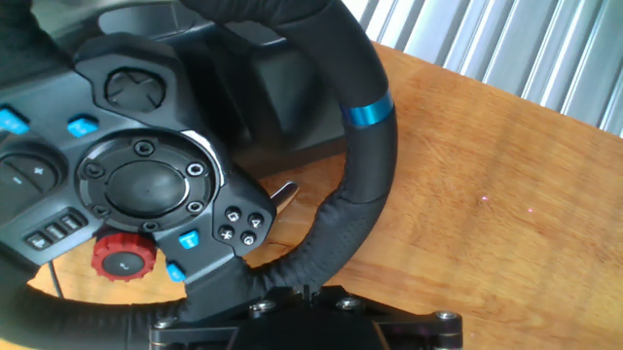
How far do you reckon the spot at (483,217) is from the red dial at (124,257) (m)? 0.301
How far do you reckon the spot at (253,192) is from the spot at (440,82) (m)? 0.227
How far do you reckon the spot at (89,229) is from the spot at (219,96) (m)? 0.111
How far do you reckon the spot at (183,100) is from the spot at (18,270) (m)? 0.137
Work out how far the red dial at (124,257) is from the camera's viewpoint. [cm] 25.5
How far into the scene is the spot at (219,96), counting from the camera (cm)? 28.6
